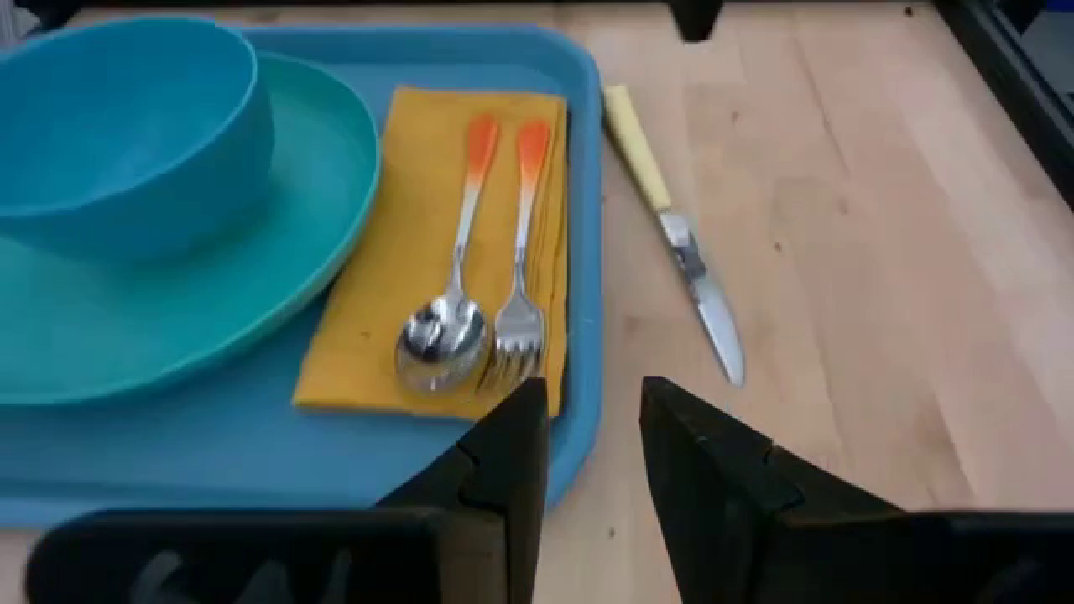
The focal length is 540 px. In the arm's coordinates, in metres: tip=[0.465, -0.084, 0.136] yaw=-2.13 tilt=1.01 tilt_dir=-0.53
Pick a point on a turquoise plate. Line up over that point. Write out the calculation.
Turquoise plate: at (170, 319)
Where the gripper would land: (579, 556)
Error right in the picture: about -0.205 m
Error up in the picture: about 0.110 m
Picture right, in the arm's axes = (cos(yaw), sin(yaw)) = (cos(-2.13), sin(-2.13)) = (-0.531, -0.848)
Picture up, in the arm's axes = (-sin(yaw), cos(yaw)) = (0.848, -0.531)
Move = error right * picture right + error up * picture up = -0.205 * (-0.531, -0.848) + 0.110 * (0.848, -0.531) = (0.202, 0.115) m
Goal = tip + move = (0.465, -0.084) + (0.202, 0.115) = (0.667, 0.031) m
Length of the move = sqrt(0.202^2 + 0.115^2) = 0.232 m
Lined up already (within 0.02 m)? 0.232 >= 0.02, so no
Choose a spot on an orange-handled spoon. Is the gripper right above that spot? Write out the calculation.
Orange-handled spoon: at (440, 338)
Where the gripper would land: (579, 556)
Error right in the picture: about -0.060 m
Error up in the picture: about 0.084 m
Picture right, in the arm's axes = (cos(yaw), sin(yaw)) = (cos(-2.13), sin(-2.13)) = (-0.531, -0.848)
Picture up, in the arm's axes = (-sin(yaw), cos(yaw)) = (0.848, -0.531)
Move = error right * picture right + error up * picture up = -0.060 * (-0.531, -0.848) + 0.084 * (0.848, -0.531) = (0.103, 0.006) m
Goal = tip + move = (0.465, -0.084) + (0.103, 0.006) = (0.568, -0.078) m
Length of the move = sqrt(0.103^2 + 0.006^2) = 0.103 m
Lined up (within 0.02 m)? 0.103 >= 0.02, so no
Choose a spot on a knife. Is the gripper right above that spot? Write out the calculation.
Knife: at (680, 252)
Where the gripper would land: (579, 556)
Error right in the picture: about 0.061 m
Error up in the picture: about 0.151 m
Picture right, in the arm's axes = (cos(yaw), sin(yaw)) = (cos(-2.13), sin(-2.13)) = (-0.531, -0.848)
Picture up, in the arm's axes = (-sin(yaw), cos(yaw)) = (0.848, -0.531)
Move = error right * picture right + error up * picture up = 0.061 * (-0.531, -0.848) + 0.151 * (0.848, -0.531) = (0.096, -0.132) m
Goal = tip + move = (0.465, -0.084) + (0.096, -0.132) = (0.561, -0.216) m
Length of the move = sqrt(0.096^2 + (-0.132)^2) = 0.163 m
Lined up (within 0.02 m)? 0.163 >= 0.02, so no
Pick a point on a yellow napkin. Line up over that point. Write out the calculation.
Yellow napkin: at (378, 286)
Where the gripper would land: (579, 556)
Error right in the picture: about -0.099 m
Error up in the picture: about 0.127 m
Picture right, in the arm's axes = (cos(yaw), sin(yaw)) = (cos(-2.13), sin(-2.13)) = (-0.531, -0.848)
Picture up, in the arm's axes = (-sin(yaw), cos(yaw)) = (0.848, -0.531)
Move = error right * picture right + error up * picture up = -0.099 * (-0.531, -0.848) + 0.127 * (0.848, -0.531) = (0.160, 0.017) m
Goal = tip + move = (0.465, -0.084) + (0.160, 0.017) = (0.625, -0.067) m
Length of the move = sqrt(0.160^2 + 0.017^2) = 0.161 m
Lined up already (within 0.02 m)? 0.161 >= 0.02, so no
